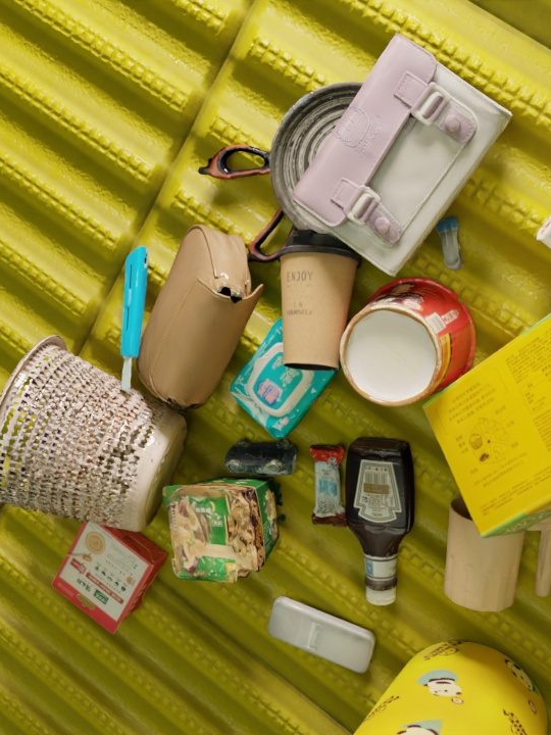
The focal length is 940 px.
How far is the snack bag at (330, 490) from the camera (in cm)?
111.2
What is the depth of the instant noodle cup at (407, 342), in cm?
99.9
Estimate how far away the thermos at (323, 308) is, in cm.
101.9
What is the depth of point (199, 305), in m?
1.021
